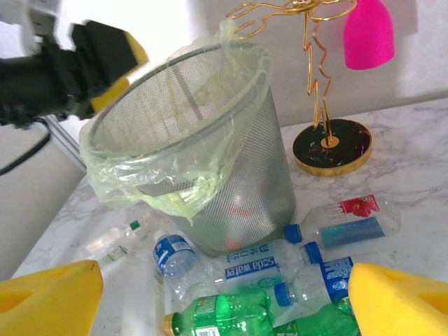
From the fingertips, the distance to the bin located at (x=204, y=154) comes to 19.0 centimetres.
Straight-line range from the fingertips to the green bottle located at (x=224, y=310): 31.3 centimetres.
